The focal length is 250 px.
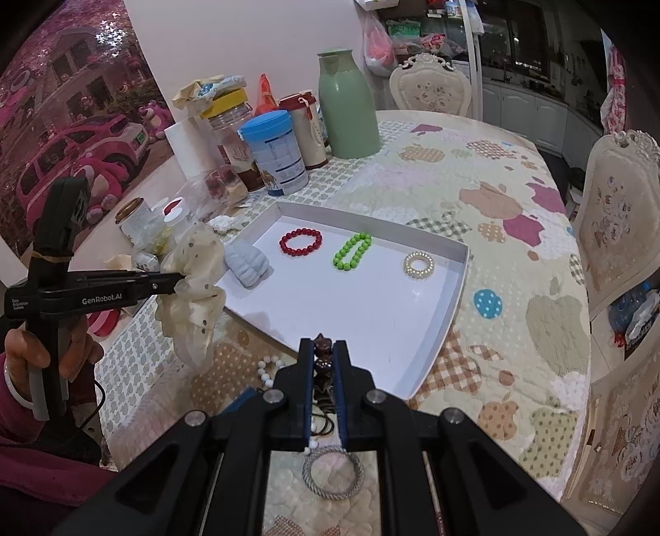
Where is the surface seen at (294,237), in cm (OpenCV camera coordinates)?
(-4.0, -7.4, 41.2)

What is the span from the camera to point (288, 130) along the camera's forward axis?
0.427 m

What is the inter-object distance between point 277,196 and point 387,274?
1.066 feet

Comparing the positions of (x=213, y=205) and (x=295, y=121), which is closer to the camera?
(x=295, y=121)

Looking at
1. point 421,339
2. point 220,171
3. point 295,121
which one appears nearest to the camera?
point 421,339

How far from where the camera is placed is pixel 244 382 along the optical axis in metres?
0.272

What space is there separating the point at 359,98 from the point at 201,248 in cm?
50.4

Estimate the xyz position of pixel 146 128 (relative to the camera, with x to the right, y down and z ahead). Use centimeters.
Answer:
(-40.2, -36.1, 40.6)

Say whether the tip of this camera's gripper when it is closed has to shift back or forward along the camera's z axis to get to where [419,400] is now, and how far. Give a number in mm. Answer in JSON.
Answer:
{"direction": "forward", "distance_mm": 85}

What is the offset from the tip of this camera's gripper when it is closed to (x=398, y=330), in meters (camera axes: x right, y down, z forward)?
(0.087, 0.018, 0.137)

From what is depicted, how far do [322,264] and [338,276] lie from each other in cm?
3.5

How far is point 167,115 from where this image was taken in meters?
0.436

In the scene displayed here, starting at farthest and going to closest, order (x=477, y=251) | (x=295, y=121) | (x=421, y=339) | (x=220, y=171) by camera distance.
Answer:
(x=220, y=171), (x=295, y=121), (x=477, y=251), (x=421, y=339)

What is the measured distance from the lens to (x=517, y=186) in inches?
14.64

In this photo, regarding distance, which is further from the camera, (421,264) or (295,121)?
(295,121)

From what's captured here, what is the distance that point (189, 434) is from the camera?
0.177 ft

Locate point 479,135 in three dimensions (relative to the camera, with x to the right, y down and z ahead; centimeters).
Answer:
(48.5, -44.0, 54.7)

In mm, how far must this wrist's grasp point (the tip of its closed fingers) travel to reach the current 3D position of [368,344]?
150

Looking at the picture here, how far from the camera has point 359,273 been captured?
329 mm

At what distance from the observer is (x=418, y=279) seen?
0.987 ft

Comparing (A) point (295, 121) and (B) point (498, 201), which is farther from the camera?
(A) point (295, 121)

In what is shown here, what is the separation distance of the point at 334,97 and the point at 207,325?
0.537 m

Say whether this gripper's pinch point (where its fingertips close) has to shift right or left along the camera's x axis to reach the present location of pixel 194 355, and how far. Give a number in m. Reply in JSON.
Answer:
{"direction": "left", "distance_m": 0.100}

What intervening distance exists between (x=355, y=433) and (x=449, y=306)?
248 mm

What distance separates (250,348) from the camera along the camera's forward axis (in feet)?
0.987

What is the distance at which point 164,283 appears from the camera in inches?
7.62

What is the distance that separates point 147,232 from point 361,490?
56.5cm
